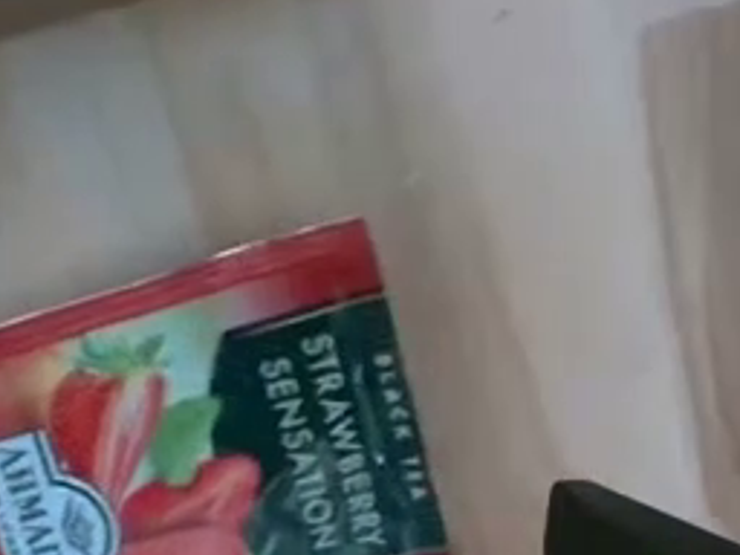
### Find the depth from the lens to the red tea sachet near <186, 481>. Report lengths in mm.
That's 134 mm.

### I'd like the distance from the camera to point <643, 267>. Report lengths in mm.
Depth: 153 mm.

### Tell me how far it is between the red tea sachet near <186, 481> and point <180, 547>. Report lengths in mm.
Roughly 10 mm.

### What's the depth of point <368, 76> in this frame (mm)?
140 mm from the camera.

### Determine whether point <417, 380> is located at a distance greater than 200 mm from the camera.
No

